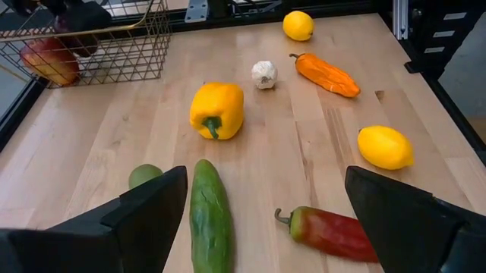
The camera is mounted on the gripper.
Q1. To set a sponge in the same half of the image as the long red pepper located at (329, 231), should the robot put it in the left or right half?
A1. Right.

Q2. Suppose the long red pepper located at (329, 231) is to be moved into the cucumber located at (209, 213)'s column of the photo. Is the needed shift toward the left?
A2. Yes.

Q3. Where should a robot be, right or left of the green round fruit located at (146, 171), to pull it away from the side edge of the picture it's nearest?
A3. Right.

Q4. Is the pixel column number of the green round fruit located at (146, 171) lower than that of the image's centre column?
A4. Yes.

